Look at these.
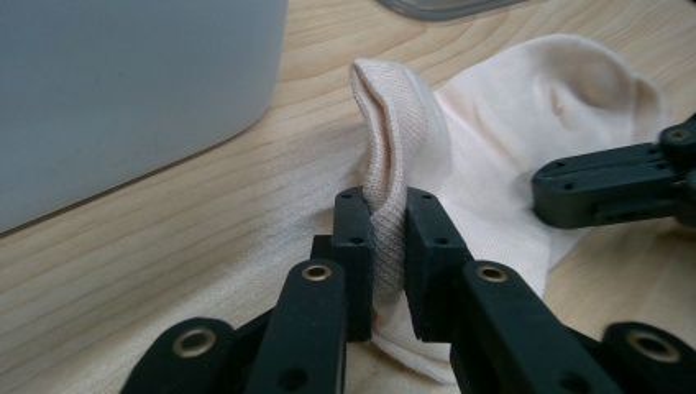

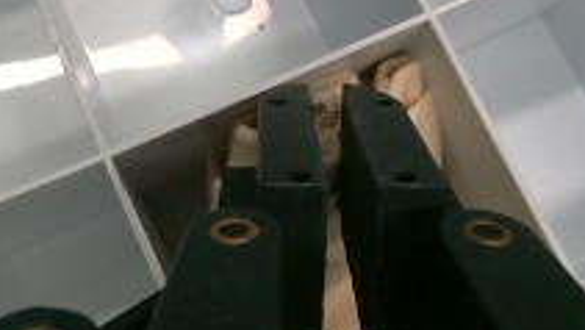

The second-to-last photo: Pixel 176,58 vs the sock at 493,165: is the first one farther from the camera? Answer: no
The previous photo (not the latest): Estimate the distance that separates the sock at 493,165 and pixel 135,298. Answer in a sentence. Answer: The vector from the sock at 493,165 to pixel 135,298 has a length of 13.6 centimetres.
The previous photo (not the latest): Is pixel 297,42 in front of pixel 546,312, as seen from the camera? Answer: no
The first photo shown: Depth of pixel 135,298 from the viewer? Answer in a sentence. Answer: Pixel 135,298 is at a depth of 9.7 centimetres.
